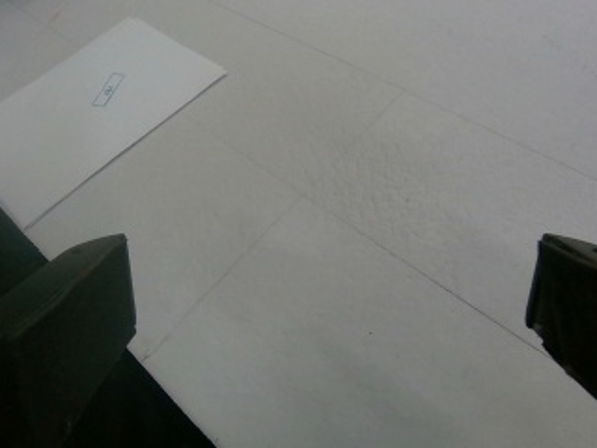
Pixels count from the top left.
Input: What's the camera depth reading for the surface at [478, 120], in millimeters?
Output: The camera is 221 mm from the surface at [478, 120].
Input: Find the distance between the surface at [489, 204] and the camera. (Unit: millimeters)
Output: Roughly 195 mm from the viewpoint.
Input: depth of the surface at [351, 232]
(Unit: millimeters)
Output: About 194 mm from the camera.
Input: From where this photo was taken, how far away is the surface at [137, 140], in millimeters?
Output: I'd say 235 mm.
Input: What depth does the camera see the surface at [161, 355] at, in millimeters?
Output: 173 mm or so.
